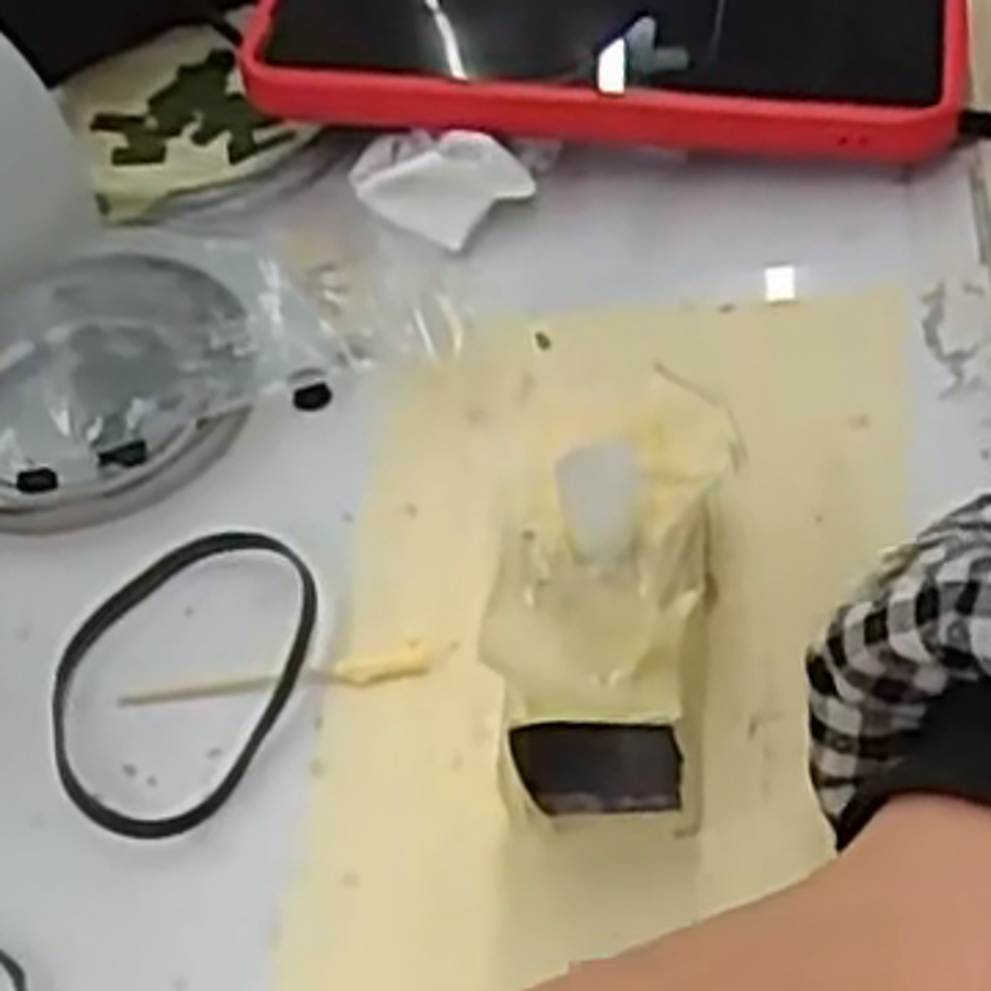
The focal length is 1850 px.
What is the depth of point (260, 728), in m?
0.348
